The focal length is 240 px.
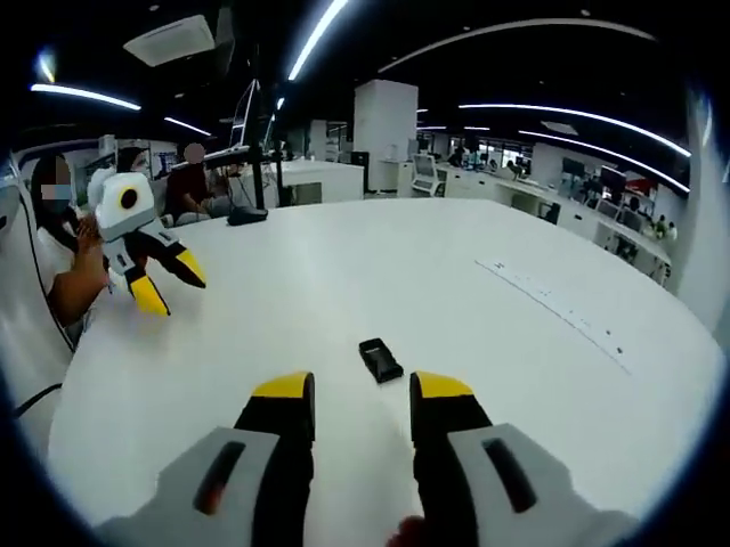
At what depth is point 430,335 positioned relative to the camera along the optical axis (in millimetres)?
200

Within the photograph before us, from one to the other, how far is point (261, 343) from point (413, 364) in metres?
0.126

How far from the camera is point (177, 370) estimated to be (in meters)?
0.143

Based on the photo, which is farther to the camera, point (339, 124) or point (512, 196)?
point (339, 124)

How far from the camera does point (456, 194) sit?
2766 millimetres

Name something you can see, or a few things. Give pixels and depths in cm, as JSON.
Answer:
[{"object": "white table", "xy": [479, 342], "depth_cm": 18.9}, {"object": "small black plastic buckle", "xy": [380, 360], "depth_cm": 16.5}]

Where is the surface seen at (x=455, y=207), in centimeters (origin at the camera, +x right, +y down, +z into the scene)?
(27.0, -19.5, 65.7)

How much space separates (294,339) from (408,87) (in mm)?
5359

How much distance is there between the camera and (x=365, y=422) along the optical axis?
12.9cm

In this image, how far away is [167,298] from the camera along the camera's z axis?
0.228m

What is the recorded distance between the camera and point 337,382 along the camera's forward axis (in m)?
0.156

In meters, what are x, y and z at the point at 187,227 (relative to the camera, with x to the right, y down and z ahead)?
(-0.453, -0.119, 0.485)

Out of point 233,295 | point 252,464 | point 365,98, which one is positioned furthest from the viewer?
point 365,98

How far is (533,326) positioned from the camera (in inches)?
7.91

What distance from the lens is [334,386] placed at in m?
0.153

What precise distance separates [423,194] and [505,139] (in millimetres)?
3224

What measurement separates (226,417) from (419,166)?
3532mm

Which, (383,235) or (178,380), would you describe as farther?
(383,235)
